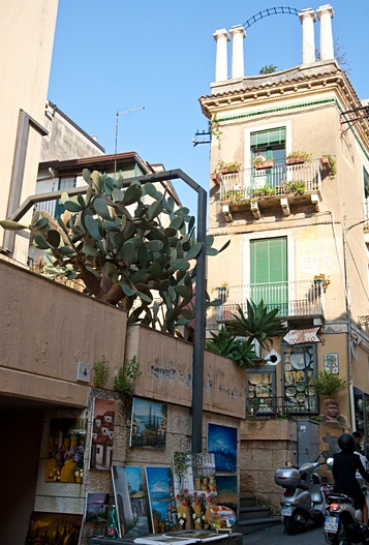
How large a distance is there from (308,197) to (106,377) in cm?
1418

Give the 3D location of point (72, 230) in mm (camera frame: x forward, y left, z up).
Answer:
(10191, 1821, 691)

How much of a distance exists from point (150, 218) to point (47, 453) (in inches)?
158

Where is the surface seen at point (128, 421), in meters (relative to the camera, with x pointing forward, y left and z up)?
(8.04, 0.72, -1.92)

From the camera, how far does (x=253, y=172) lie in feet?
71.6

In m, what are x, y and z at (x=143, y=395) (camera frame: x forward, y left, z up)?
(8.34, 0.55, -1.65)

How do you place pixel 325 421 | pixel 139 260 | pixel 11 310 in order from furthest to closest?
1. pixel 325 421
2. pixel 139 260
3. pixel 11 310

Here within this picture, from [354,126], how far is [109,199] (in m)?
15.5

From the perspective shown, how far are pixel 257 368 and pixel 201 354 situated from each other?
1049cm

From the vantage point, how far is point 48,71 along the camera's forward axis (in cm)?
1176

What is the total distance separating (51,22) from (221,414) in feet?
26.3

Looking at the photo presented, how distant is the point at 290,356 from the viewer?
19.7 m

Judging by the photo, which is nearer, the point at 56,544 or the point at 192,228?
the point at 56,544

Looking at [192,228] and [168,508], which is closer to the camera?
[168,508]

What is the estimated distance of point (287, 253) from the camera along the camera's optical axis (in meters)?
20.8

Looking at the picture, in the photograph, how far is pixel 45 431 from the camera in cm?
732

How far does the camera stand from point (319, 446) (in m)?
16.0

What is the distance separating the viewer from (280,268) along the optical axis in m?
20.9

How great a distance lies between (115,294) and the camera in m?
9.79

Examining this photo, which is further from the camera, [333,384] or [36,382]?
[333,384]

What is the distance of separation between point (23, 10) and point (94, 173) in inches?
133

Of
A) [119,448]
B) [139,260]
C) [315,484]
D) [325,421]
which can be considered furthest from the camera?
[325,421]

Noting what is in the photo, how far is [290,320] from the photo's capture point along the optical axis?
65.0 feet
